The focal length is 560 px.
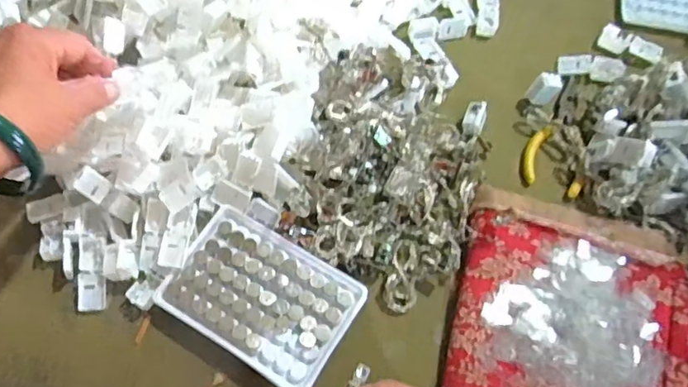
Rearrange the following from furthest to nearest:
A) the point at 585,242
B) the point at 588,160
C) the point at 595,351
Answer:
the point at 588,160 > the point at 585,242 > the point at 595,351

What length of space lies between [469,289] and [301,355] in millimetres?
133

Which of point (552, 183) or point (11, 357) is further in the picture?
point (552, 183)

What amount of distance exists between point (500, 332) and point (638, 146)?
6.99 inches

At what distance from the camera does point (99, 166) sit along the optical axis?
1.321 feet

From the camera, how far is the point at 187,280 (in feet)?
1.28

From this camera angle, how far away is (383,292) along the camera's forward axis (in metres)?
0.42

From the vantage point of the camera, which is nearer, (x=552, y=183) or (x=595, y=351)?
(x=595, y=351)

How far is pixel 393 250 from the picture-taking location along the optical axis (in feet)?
1.41

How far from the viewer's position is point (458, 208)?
0.46 meters

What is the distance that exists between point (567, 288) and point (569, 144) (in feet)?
0.45

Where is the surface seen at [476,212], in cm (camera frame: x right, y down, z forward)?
(10.0, 1.7, 45.5)

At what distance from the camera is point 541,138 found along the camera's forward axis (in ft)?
1.67

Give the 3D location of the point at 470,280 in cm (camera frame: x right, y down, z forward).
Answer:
(9.0, 6.5, 42.1)

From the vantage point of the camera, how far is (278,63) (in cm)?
46.0

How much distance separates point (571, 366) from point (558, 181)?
0.536 ft

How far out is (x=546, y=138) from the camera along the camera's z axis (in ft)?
1.69

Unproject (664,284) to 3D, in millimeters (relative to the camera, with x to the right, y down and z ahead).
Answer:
(230, 69, 438)

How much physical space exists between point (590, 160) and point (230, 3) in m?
0.32

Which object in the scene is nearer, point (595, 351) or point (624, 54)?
point (595, 351)

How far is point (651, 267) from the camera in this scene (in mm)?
439

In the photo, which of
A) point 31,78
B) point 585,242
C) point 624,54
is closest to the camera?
point 31,78

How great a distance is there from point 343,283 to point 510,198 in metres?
0.15
